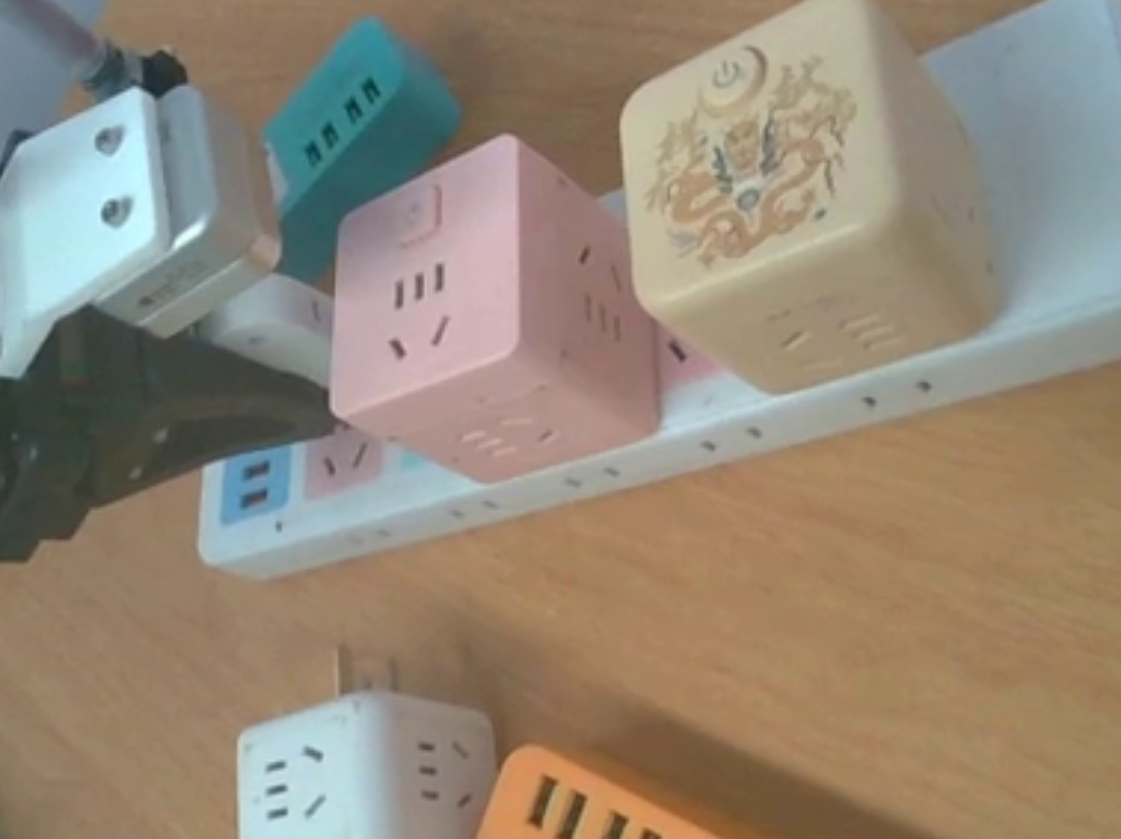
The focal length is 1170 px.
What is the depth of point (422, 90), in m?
0.407
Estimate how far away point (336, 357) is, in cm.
29.1
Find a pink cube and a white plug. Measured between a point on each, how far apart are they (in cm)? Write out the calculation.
Pink cube: pixel (493, 333), depth ≈ 25.6 cm
White plug: pixel (366, 787), depth ≈ 29.2 cm
Difference in the image plane ≈ 11.2 cm
Depth difference = 29.2 − 25.6 = 3.6 cm
Total distance = √(difference in the image plane² + depth difference²) = √(11.2² + 3.6²) = 11.8 cm
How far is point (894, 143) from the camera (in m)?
0.206
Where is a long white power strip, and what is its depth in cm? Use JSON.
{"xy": [1104, 250], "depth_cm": 23.3}
